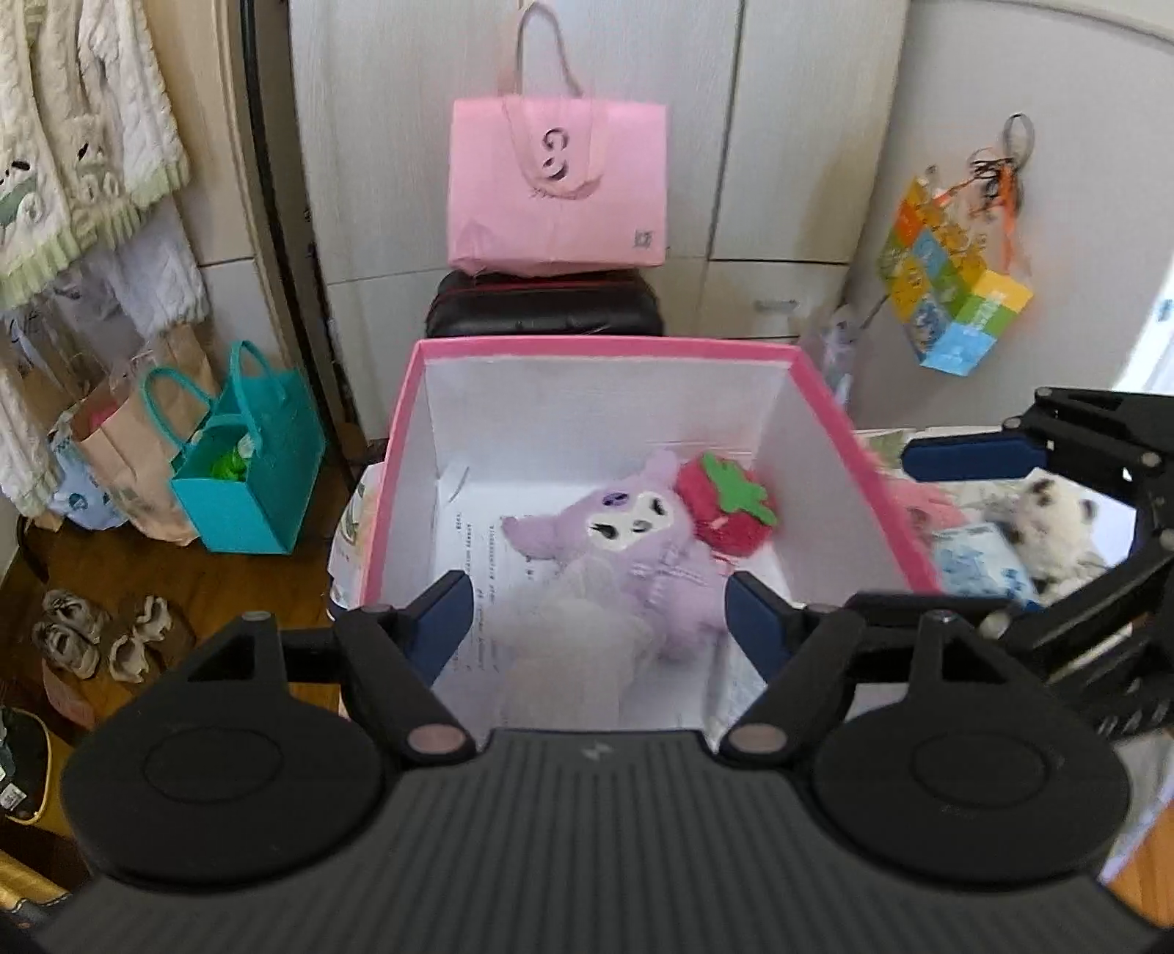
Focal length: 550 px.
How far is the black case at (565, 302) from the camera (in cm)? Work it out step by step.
Real size ≈ 34.1 cm
Opposite edges: (432, 304), (657, 302)
Size in pixels = sqrt((657 - 432)^2 + (304 - 302)^2) = 225 px
Distance = focal length * real size / size in pixels = 550 * 34.1 / 225 = 83.4 cm
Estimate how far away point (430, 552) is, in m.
0.281
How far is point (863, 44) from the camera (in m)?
0.686
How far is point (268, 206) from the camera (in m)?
0.537
